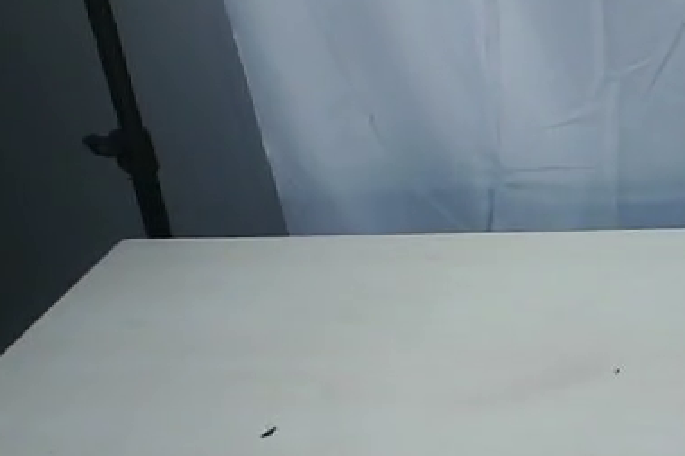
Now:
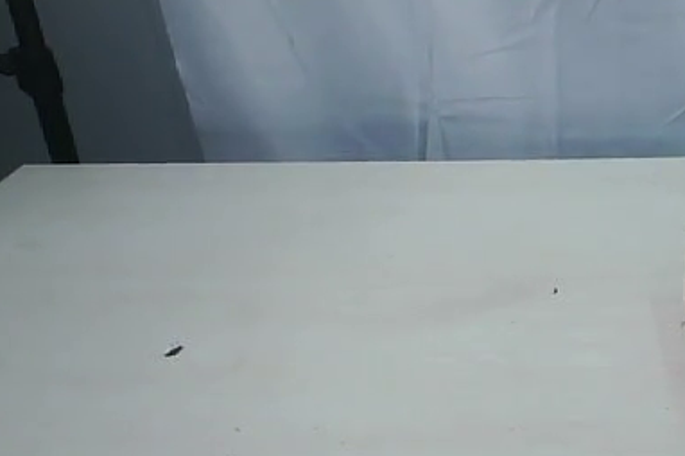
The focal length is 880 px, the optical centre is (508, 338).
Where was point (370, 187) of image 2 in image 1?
[441, 260]
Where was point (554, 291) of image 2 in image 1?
[617, 371]
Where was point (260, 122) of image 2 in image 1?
[337, 194]
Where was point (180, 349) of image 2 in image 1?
[273, 430]
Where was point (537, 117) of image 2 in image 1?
[597, 185]
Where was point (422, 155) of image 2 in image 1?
[489, 224]
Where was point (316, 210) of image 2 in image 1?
[392, 286]
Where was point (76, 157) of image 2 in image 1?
[169, 231]
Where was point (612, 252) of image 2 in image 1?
[671, 329]
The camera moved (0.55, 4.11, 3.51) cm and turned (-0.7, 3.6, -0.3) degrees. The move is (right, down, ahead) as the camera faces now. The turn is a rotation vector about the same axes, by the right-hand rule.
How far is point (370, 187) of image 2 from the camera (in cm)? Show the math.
In image 1: (441, 260)
Lens distortion: small
With the camera's turn undone = (441, 260) rotated by (0.7, -3.6, 0.3) degrees = (385, 248)
Shift in y = 248 - 187 = 61 px
Pixels from centre = 248 - 338 = -90 px
Depth = (focal length · move down - pixels from centre · move ahead) / shift = (880 · 4.11 - (-90) · 3.51) / 61 = (3616.8 - (-315.9)) / 61 = 3932.7 / 61 = 64.5 cm
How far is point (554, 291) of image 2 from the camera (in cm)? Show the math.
In image 1: (617, 371)
Lens distortion: small
With the camera's turn undone = (617, 371) rotated by (0.7, -3.6, 0.3) degrees = (561, 360)
Shift in y = 360 - 291 = 69 px
Pixels from centre = 360 - 338 = 22 px
Depth = (focal length · move down - pixels from centre · move ahead) / shift = (880 · 4.11 - 22 · 3.51) / 69 = (3616.8 - 77.22) / 69 = 3539.58 / 69 = 51.3 cm
